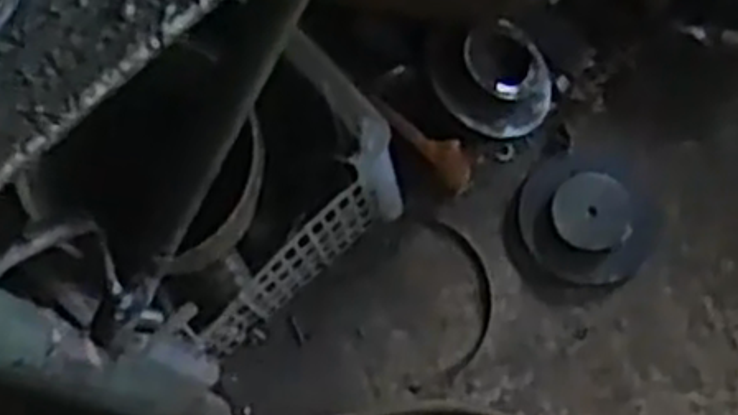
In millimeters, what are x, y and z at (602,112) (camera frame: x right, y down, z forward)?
(243, -99, 1223)

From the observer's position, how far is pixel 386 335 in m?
1.232

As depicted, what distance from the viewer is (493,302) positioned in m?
1.222

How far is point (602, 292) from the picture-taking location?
4.006ft

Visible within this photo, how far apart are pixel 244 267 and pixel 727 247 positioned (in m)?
0.501

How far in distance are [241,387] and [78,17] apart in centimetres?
87.9

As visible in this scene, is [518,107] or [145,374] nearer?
[145,374]

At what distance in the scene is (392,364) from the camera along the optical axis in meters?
1.224

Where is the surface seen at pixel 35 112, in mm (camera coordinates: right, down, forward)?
(-102, -29, 366)

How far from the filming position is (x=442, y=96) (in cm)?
115.6

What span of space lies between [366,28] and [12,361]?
0.668 m

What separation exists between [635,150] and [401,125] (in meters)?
0.269

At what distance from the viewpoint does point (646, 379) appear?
120.8cm

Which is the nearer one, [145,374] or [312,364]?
[145,374]

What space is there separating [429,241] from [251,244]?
199 mm

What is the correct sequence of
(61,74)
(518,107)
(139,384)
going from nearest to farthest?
1. (61,74)
2. (139,384)
3. (518,107)

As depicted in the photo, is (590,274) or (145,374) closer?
(145,374)

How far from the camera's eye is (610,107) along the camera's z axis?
4.005 ft

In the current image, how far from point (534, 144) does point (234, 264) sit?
340 mm

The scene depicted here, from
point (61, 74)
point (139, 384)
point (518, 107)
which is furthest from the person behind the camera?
point (518, 107)

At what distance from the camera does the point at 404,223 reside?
1.249m

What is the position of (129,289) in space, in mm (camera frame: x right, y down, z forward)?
(-143, 49, 714)

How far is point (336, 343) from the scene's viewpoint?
123.2 cm
